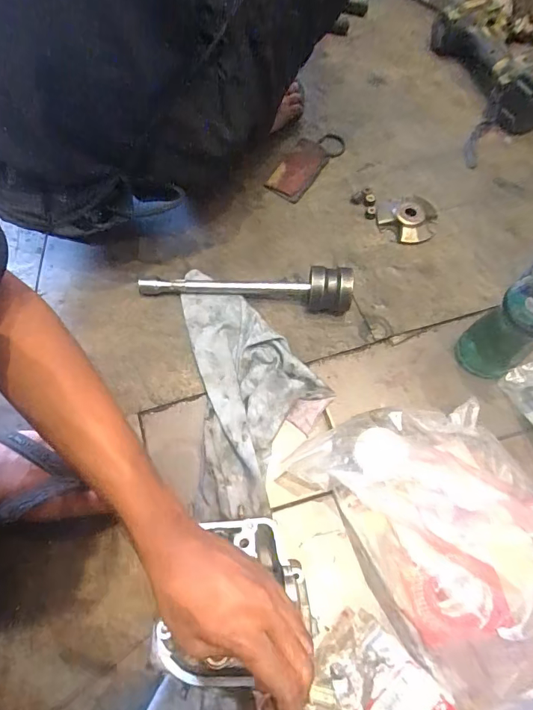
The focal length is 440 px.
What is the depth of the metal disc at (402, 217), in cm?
57.6
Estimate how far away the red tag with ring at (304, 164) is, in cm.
63.8
